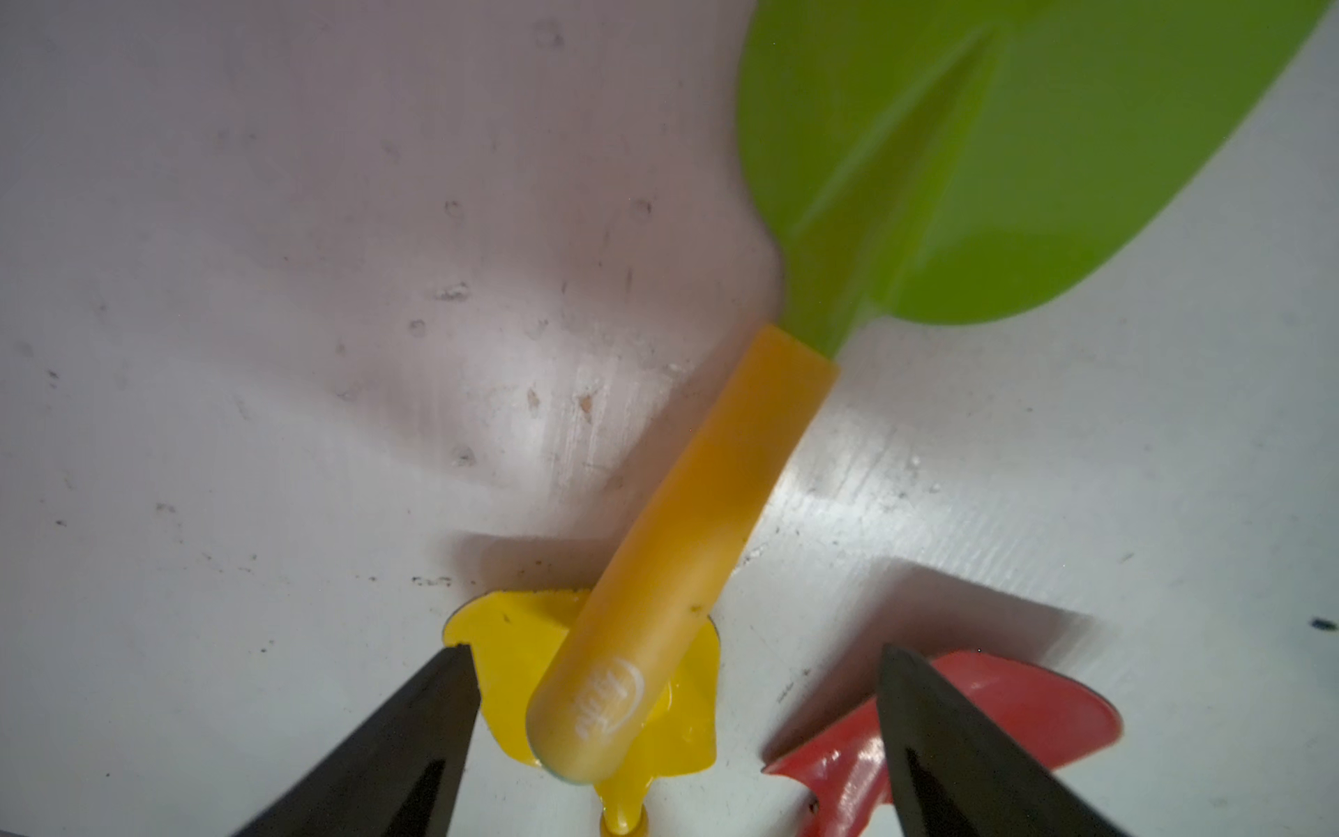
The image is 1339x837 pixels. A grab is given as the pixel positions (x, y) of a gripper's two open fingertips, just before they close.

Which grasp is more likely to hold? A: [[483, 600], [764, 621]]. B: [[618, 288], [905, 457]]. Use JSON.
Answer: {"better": "A", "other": "off_balance"}

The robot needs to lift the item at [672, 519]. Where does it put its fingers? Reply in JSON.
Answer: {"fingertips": [[586, 483], [757, 567]]}

